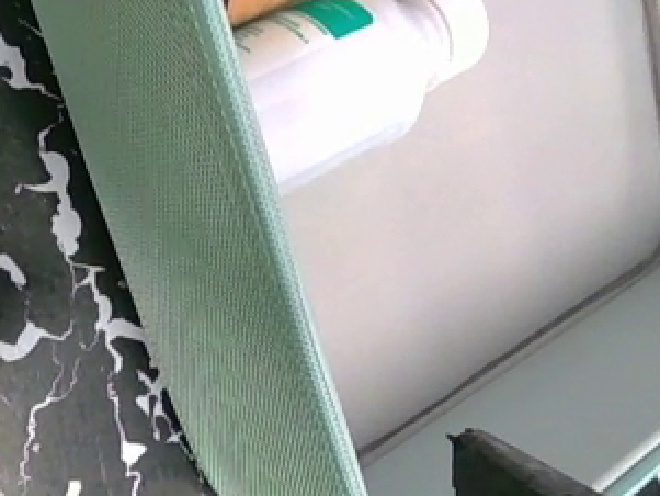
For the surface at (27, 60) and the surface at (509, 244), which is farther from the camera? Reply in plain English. Between the surface at (27, 60) and the surface at (509, 244), the greater distance from the camera belongs to the surface at (509, 244).
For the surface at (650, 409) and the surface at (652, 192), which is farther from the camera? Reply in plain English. Between the surface at (650, 409) and the surface at (652, 192), the greater distance from the camera belongs to the surface at (652, 192).
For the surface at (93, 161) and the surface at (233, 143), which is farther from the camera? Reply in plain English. Between the surface at (93, 161) and the surface at (233, 143), the greater distance from the camera belongs to the surface at (93, 161).
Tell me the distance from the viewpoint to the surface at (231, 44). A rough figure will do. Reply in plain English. The depth of the surface at (231, 44) is 6 in.
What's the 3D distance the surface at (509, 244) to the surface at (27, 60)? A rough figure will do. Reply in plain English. Going straight from the surface at (509, 244) to the surface at (27, 60) covers 7 in.
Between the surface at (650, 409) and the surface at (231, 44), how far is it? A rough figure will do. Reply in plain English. The direct distance between the surface at (231, 44) and the surface at (650, 409) works out to 7 in.
